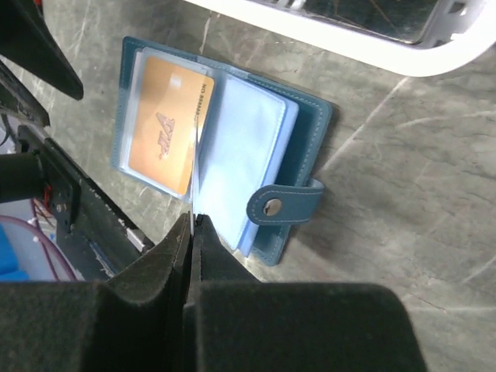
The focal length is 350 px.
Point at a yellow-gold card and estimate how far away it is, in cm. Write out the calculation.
Location: (177, 89)
Edge pixels: (153, 179), (181, 66)
Size in the image = √((181 - 153)² + (179 - 66)²) = 116 px
Physical size ≈ 8.4 cm
Depth = focal length × physical size / size in the image = 350 × 8.4 / 116 = 25.3 cm
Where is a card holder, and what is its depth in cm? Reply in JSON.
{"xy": [281, 205], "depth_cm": 17.4}
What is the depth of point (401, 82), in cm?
15.4
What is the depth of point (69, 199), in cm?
41.5
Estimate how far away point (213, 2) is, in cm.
17.2
